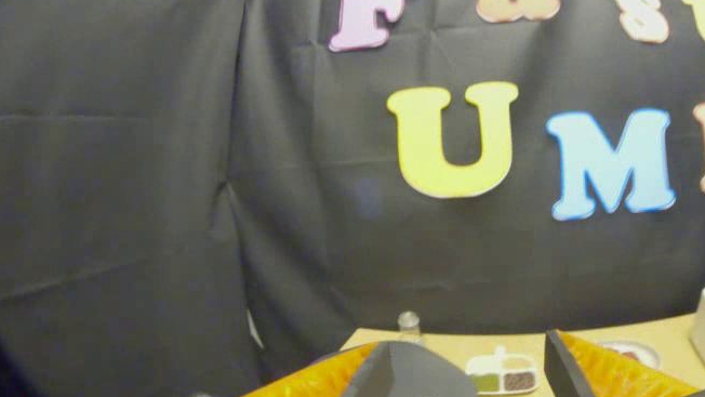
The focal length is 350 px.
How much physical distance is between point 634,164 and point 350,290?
95.6cm

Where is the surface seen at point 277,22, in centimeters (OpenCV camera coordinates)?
(-32.6, -69.8, 109.8)

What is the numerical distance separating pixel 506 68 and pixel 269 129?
29.65 inches

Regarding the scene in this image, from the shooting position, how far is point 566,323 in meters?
0.82

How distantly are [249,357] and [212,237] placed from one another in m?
0.46

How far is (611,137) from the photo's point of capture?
729 millimetres

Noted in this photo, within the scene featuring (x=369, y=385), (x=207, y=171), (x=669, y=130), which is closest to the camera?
(x=369, y=385)

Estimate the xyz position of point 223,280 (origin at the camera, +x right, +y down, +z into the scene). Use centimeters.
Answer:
(-42.8, 28.8, 102.5)

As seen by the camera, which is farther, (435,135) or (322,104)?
(322,104)

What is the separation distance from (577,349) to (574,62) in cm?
95.8

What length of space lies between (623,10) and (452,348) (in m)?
1.27

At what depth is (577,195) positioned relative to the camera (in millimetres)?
782

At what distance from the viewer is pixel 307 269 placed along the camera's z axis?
43.42 inches

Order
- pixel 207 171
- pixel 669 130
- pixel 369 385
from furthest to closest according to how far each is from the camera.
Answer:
pixel 207 171 → pixel 669 130 → pixel 369 385

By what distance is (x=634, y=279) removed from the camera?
0.73m

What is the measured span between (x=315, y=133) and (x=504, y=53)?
624mm

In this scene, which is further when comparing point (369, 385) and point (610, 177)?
point (610, 177)

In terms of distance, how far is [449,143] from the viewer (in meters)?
0.91

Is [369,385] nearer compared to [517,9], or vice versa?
[369,385]

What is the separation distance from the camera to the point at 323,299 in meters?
1.11

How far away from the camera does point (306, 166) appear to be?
3.494 ft

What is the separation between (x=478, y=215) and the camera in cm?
89.2

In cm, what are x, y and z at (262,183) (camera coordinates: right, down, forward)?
(-29.9, -5.1, 110.5)
